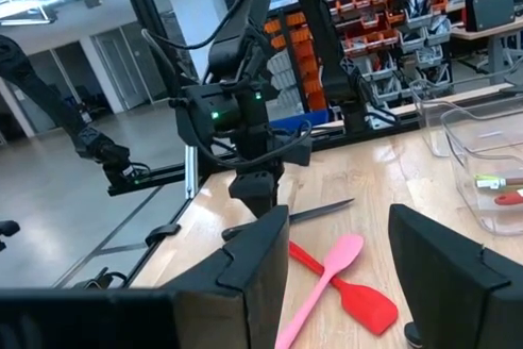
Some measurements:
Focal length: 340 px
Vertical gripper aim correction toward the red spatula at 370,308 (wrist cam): Down.
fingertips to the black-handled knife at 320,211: 16.8 inches.
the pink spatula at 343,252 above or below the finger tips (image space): Below.
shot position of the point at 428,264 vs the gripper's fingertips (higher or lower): Lower.
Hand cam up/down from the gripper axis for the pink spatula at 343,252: Down.
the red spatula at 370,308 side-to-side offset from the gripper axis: Right: 2.2 inches.
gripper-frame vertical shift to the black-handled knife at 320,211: Down: 8.1 inches.
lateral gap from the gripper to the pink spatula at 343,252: Right: 1.4 inches.
